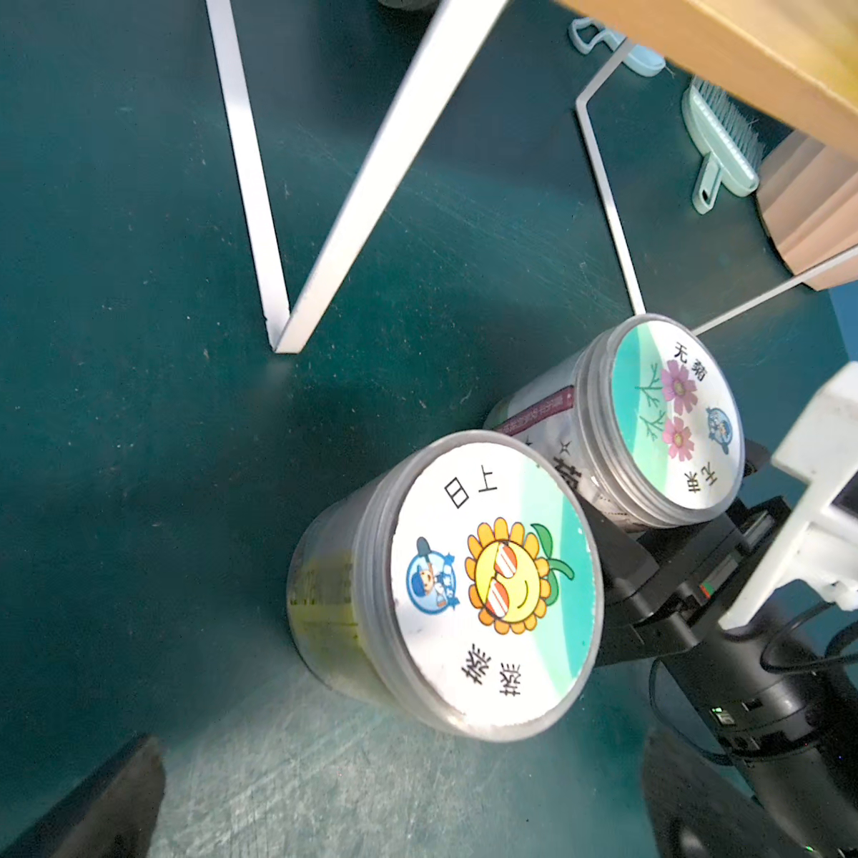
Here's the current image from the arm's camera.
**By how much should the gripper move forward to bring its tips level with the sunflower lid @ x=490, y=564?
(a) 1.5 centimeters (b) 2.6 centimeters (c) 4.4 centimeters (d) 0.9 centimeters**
(c)

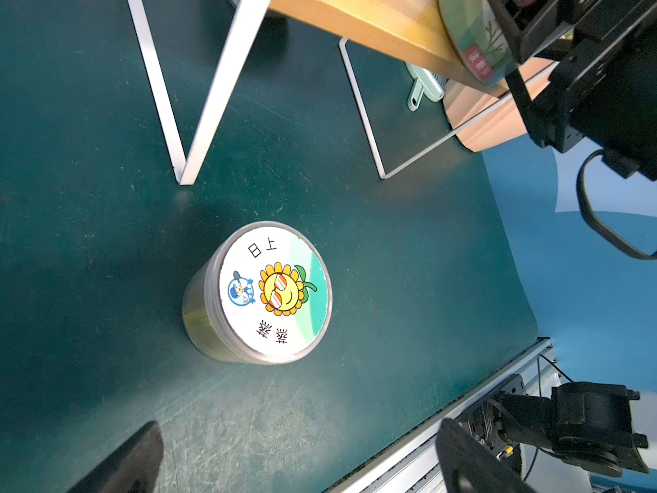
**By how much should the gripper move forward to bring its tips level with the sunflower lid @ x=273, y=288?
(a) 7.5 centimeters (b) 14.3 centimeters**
(a)

